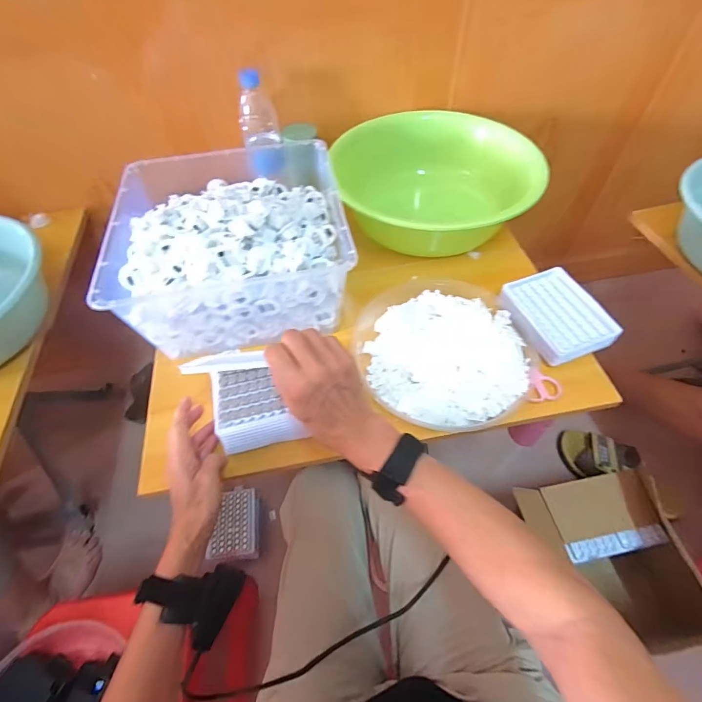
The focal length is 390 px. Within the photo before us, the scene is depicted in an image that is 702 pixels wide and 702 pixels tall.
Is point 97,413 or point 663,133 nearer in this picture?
point 663,133

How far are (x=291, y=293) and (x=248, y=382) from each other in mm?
120

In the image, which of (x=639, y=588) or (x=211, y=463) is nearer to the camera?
(x=211, y=463)

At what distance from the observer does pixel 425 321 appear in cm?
54.7

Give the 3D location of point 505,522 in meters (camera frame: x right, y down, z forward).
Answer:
(0.119, 0.132, 0.298)

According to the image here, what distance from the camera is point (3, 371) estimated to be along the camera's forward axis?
1.778 feet

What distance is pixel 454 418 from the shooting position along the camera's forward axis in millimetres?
466

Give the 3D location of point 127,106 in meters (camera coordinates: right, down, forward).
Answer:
(-0.581, -0.636, 1.005)

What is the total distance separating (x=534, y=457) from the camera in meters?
1.004

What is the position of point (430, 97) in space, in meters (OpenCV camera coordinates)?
(0.147, -0.470, 0.717)

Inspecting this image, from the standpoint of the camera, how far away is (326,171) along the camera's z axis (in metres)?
0.590

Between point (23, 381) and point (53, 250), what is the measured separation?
0.283 meters

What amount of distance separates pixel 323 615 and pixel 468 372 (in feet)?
1.109

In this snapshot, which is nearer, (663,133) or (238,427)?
(238,427)

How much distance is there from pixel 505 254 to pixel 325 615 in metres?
0.588

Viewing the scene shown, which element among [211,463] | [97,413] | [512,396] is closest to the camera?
[211,463]

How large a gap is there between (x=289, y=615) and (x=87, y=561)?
0.622 metres

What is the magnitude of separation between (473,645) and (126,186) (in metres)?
0.733

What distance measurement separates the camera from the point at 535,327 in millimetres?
517

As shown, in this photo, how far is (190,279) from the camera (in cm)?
46.9

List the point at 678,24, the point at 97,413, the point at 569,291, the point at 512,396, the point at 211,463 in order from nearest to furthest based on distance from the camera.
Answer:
the point at 211,463 < the point at 512,396 < the point at 569,291 < the point at 678,24 < the point at 97,413

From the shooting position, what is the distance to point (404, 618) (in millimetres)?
460

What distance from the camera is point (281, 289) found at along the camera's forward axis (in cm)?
47.0
